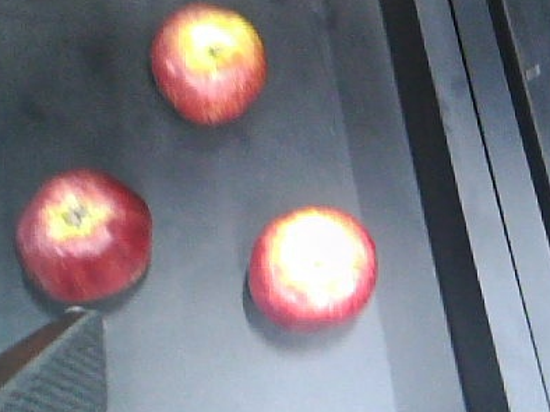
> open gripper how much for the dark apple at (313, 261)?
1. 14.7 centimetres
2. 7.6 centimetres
2
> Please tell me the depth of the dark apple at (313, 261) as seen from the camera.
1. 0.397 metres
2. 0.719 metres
1
